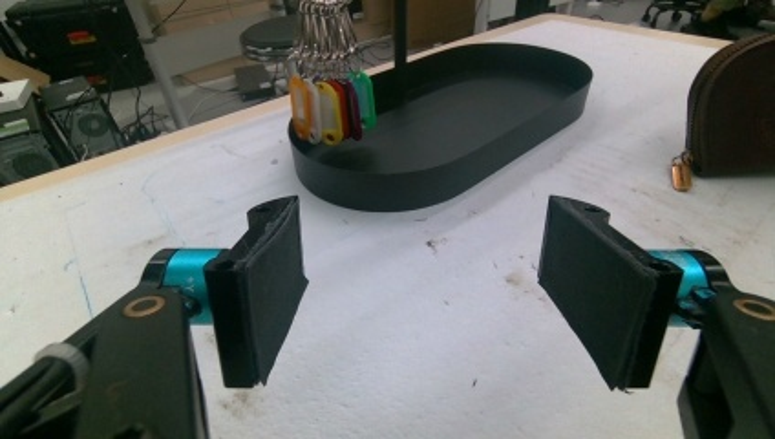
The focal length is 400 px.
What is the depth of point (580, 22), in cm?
59.1
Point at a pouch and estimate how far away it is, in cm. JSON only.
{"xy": [735, 110], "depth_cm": 25.1}
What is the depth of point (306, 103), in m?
0.283
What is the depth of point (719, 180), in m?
0.270
